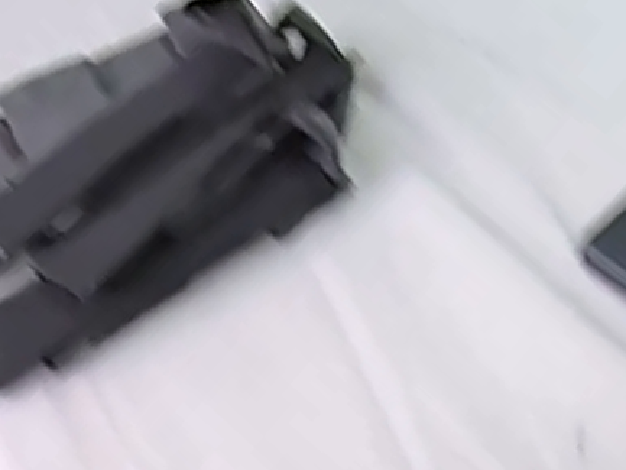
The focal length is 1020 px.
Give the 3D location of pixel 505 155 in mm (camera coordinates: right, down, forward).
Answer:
(101, -42, 530)

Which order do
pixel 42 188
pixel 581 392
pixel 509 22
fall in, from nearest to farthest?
1. pixel 581 392
2. pixel 42 188
3. pixel 509 22

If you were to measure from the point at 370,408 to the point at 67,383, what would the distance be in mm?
135

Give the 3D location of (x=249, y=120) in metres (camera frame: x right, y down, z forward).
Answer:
(-0.032, -0.058, 0.522)

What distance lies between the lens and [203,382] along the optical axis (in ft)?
1.541

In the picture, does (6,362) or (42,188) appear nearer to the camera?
(6,362)

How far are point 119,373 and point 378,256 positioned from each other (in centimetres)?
13.2

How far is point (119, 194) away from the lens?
0.504m

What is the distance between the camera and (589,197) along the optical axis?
0.512 metres

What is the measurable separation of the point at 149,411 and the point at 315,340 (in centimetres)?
8.0

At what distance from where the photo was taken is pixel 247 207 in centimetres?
50.9

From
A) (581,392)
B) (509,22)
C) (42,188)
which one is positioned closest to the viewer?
(581,392)

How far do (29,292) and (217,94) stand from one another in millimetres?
136

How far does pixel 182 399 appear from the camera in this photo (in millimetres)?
466

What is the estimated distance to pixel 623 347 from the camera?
1.539ft

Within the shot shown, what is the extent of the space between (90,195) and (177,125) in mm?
57

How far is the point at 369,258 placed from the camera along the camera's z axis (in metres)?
0.501

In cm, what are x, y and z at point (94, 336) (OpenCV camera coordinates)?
(-9.9, 4.5, 47.7)

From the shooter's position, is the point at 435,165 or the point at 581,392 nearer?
the point at 581,392

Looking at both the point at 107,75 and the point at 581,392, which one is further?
the point at 107,75

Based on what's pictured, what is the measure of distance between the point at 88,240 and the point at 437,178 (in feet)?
0.577

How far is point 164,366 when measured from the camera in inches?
18.66

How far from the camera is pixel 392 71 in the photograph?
1.844 feet
